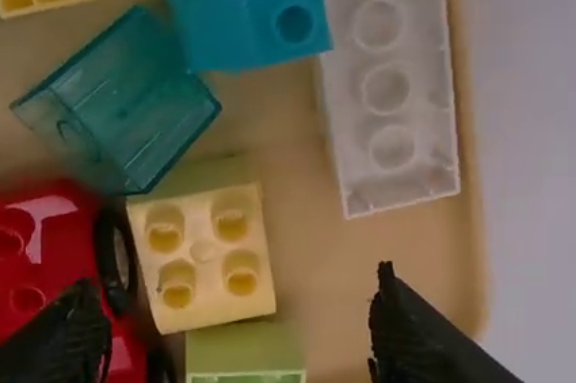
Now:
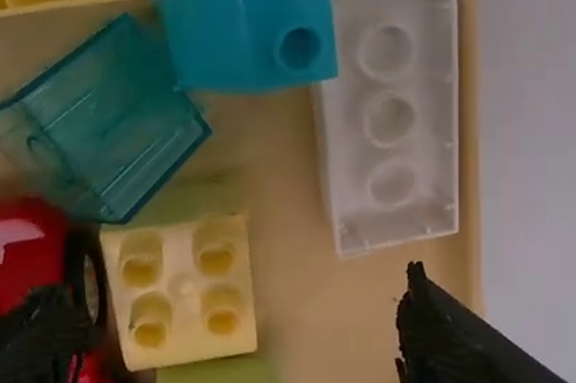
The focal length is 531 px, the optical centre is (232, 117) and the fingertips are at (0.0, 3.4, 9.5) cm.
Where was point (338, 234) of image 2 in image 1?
[345, 200]
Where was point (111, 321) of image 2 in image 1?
[141, 289]
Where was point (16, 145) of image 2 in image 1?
[48, 129]
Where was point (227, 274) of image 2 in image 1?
[244, 239]
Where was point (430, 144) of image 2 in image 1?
[426, 110]
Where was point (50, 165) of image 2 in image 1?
[79, 146]
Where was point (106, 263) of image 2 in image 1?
[133, 232]
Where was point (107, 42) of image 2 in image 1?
[123, 31]
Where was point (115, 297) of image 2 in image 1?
[143, 263]
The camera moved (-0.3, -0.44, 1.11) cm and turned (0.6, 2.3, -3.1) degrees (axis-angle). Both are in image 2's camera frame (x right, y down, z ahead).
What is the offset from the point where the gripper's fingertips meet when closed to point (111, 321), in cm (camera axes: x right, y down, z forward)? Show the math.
Same point in image 1: (141, 289)
Lens distortion: small
With the camera's turn undone = (141, 289) rotated by (-0.6, -2.3, 3.1) degrees = (109, 291)
Shift in y = 291 - 321 = -30 px
Pixels from centre = 291 - 117 = 174 px
Depth = (focal length * move down - pixels from centre * move ahead) / shift = (531 * (-0.44) - 174 * 1.11) / (-30) = (-233.64 - 193.14) / (-30) = -426.78 / (-30) = 14.2 cm
Right of the camera = (x - centre x) * depth / focal length = (111 - 232) * 14.2 / 531 = -3.2 cm
Down from the camera = (y - centre y) * depth / focal length = (321 - 117) * 14.2 / 531 = 5.5 cm
From the fingertips = (right, down, depth) - fingertips = (-3.2, 5.5, 14.2) - (0.0, 3.4, 9.5) = (-3.2, 2.1, 4.7) cm
Would closing now pinch that exact spot? no
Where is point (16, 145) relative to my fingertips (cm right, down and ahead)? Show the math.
Same point in image 1: (48, 129)
Lens distortion: small
With the camera's turn undone = (48, 129) rotated by (-0.6, -2.3, 3.1) degrees = (23, 124)
Shift in y = 124 - 145 = -21 px
Pixels from centre = 124 - 117 = 7 px
Depth = (focal length * move down - pixels from centre * move ahead) / shift = (531 * (-0.44) - 7 * 1.11) / (-21) = (-233.64 - 7.77) / (-21) = -241.41 / (-21) = 11.5 cm
Right of the camera = (x - centre x) * depth / focal length = (16 - 232) * 11.5 / 531 = -4.7 cm
Down from the camera = (y - centre y) * depth / focal length = (145 - 117) * 11.5 / 531 = 0.6 cm
From the fingertips = (right, down, depth) - fingertips = (-4.7, 0.6, 11.5) - (0.0, 3.4, 9.5) = (-4.7, -2.8, 2.0) cm
Would closing now pinch that exact spot? no
